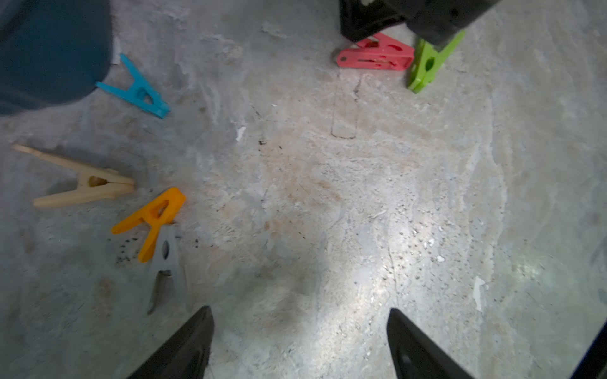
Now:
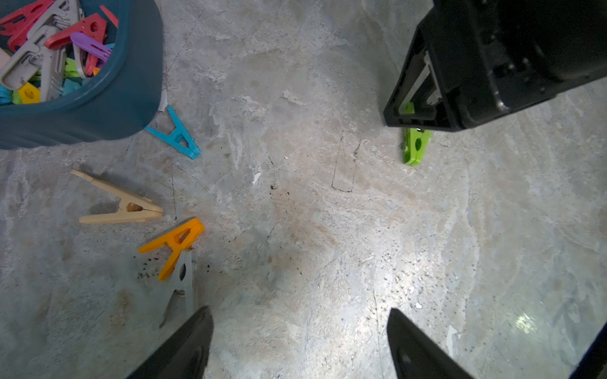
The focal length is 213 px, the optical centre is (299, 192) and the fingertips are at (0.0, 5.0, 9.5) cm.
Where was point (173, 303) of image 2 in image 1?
[161, 286]
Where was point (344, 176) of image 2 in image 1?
[345, 120]
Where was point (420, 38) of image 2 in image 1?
out of view
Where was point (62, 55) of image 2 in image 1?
out of view
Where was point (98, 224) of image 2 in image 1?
[59, 206]
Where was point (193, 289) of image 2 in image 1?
[181, 268]
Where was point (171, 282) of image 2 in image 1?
[154, 262]
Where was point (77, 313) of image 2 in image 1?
[54, 309]
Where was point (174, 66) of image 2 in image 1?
[124, 6]
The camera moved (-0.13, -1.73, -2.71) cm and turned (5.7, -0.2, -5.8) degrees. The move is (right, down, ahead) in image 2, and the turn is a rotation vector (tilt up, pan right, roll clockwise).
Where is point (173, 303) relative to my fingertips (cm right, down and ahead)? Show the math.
Same point in image 1: (161, 286)
Lens distortion: small
With the camera's turn undone = (161, 286) rotated by (-5.7, 0.2, 5.8) degrees = (145, 297)
Parallax in x = 145 - 173 = -28 px
Pixels from centre = 145 - 299 = -154 px
Depth = (focal length * move right - pixels from centre * move ahead) / parallax = (213 * (-0.13) - (-154) * (-2.71)) / (-28) = (-27.69 - 417.34) / (-28) = -445.03 / (-28) = 15.9 cm
Right of the camera ≈ -9.4 cm
Down from the camera ≈ 7.8 cm
Offset = (right, down, depth) - fingertips = (-9.4, 7.8, 15.9) - (0.0, 5.0, 9.5) = (-9.4, 2.8, 6.4) cm
Between the fingers? no
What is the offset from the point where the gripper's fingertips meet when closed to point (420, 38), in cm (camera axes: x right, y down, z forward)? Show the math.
Same point in image 1: out of view, so can't triangulate
Depth by eye ≈ 14.3 cm
Right of the camera ≈ 8.2 cm
Down from the camera ≈ -9.8 cm
Offset = (right, down, depth) - fingertips = (8.2, -9.8, 14.3) - (0.0, 5.0, 9.5) = (8.2, -14.8, 4.8) cm
Between the fingers? no
